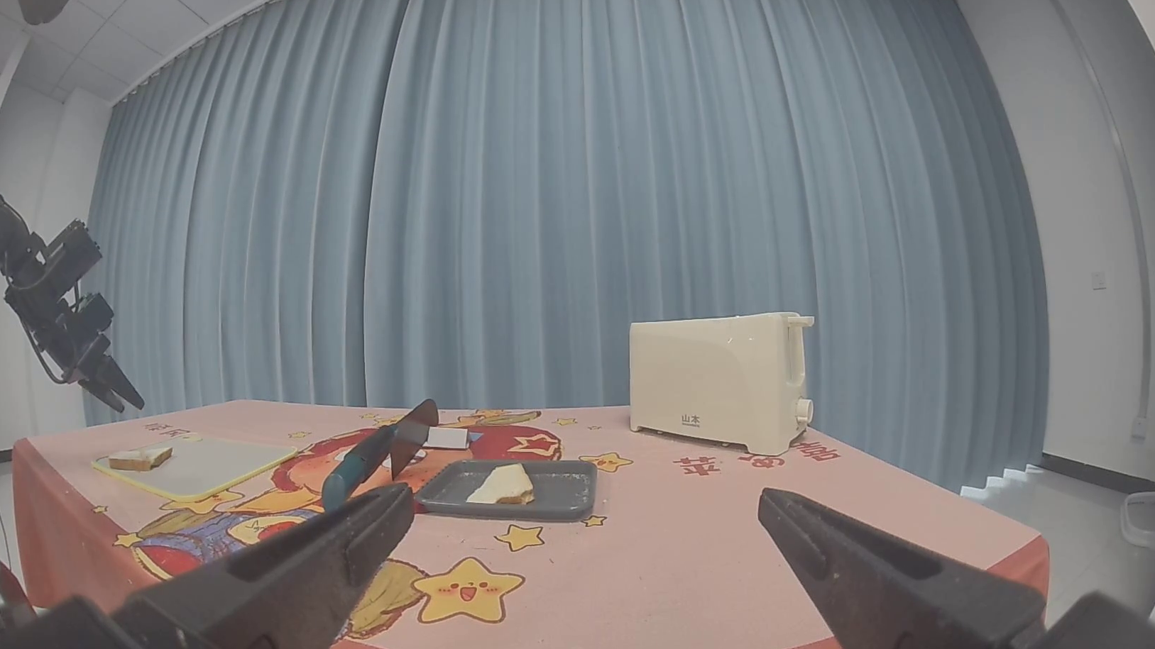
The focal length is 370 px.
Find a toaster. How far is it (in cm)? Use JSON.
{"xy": [728, 381], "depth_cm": 41.2}
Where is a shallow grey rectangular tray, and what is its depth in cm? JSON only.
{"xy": [563, 487], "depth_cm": 33.4}
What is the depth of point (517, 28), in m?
1.265
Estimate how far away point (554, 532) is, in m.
0.255
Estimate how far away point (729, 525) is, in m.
0.248
